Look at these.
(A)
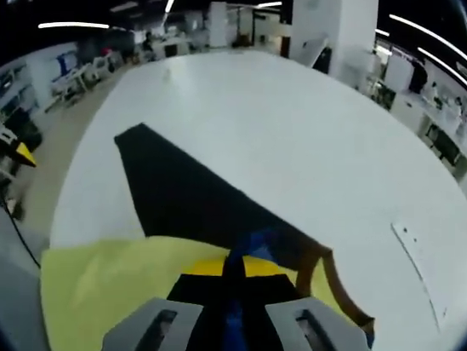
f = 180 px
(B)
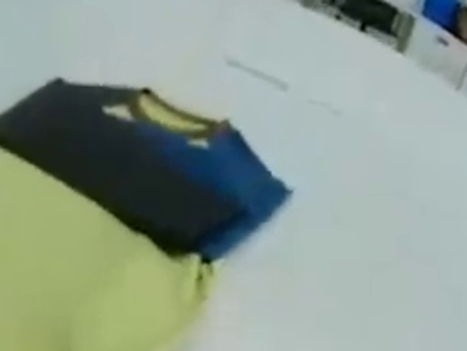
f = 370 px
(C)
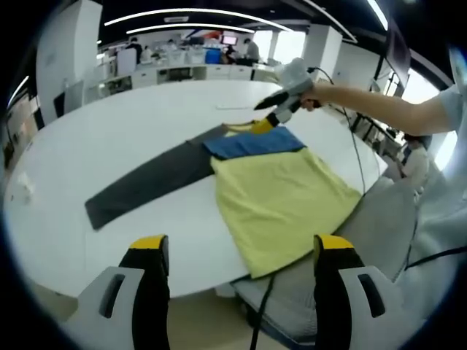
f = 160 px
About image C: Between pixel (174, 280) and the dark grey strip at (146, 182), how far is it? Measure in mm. It comes to 211 mm.
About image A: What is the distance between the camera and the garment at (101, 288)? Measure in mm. The garment at (101, 288) sits about 149 mm away.
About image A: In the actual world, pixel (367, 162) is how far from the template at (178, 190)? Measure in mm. roughly 385 mm
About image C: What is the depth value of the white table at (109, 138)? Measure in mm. It's roughly 382 mm from the lens.
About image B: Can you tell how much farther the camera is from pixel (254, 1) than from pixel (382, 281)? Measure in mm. 635 mm.
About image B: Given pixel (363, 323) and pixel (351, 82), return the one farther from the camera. Pixel (351, 82) sits farther back.
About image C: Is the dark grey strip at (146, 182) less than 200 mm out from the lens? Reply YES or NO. NO
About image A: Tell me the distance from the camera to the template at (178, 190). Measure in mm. Roughly 265 mm from the viewpoint.
